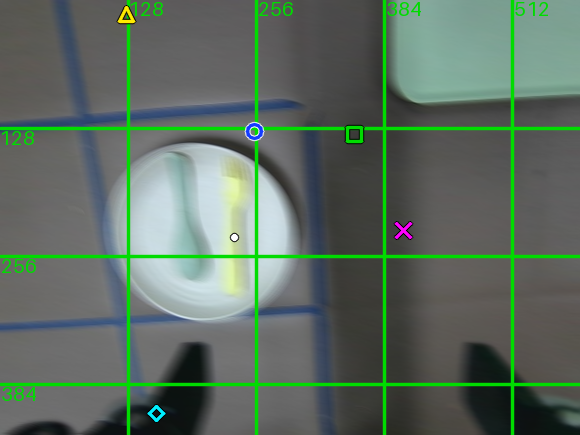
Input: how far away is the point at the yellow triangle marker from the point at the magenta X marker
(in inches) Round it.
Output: 15
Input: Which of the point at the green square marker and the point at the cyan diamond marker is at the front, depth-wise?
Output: point at the cyan diamond marker
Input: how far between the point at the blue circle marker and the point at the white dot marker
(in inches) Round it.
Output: 5
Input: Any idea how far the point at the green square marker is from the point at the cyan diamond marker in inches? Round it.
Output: 15
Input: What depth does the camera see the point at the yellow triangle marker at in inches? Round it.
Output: 17
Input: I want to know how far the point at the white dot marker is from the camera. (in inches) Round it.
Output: 19
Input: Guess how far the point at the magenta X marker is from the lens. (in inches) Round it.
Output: 19
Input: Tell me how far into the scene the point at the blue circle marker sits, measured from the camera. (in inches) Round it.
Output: 18
